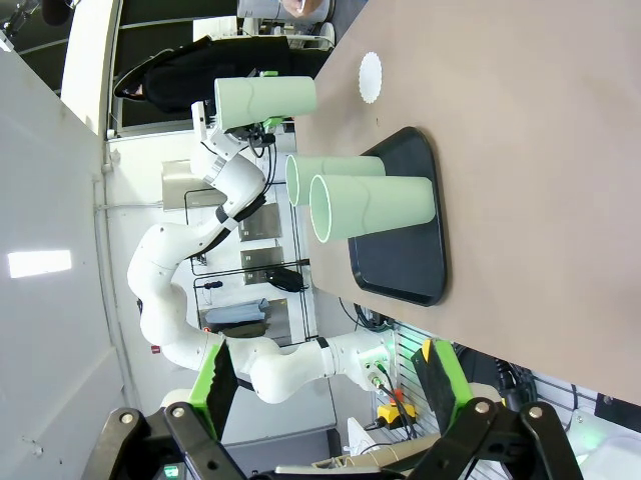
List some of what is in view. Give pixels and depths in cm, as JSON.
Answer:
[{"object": "tray", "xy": [406, 260], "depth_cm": 57.9}, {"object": "coaster", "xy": [371, 76], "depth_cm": 60.5}]

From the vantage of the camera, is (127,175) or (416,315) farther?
(127,175)

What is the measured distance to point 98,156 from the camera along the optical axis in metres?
3.67

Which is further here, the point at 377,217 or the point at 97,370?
the point at 97,370

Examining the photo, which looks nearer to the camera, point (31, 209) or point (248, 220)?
point (31, 209)

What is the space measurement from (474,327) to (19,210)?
2791mm

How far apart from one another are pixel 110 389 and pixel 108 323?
30.29 inches

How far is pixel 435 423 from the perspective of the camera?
790 millimetres

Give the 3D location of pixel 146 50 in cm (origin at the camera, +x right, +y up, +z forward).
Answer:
(-218.6, 249.6, 369.5)

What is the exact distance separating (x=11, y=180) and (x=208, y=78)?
5.136ft

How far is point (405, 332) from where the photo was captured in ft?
2.97

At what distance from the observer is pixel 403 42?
486mm

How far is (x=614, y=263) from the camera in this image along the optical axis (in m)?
0.23

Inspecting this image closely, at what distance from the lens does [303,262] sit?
4424 mm

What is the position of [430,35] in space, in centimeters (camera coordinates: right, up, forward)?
(14.8, 29.3, 42.1)

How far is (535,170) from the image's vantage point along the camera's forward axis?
308mm

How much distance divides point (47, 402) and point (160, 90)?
228.4 centimetres

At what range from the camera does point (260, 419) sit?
4.27 metres
